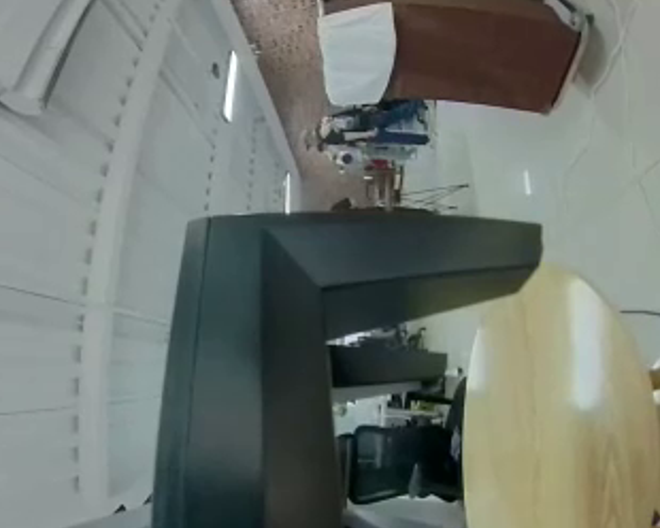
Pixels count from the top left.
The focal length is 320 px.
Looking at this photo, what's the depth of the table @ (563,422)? 1 ft.
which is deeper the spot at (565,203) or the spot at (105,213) The spot at (105,213).
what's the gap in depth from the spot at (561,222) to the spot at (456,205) 5 ft.
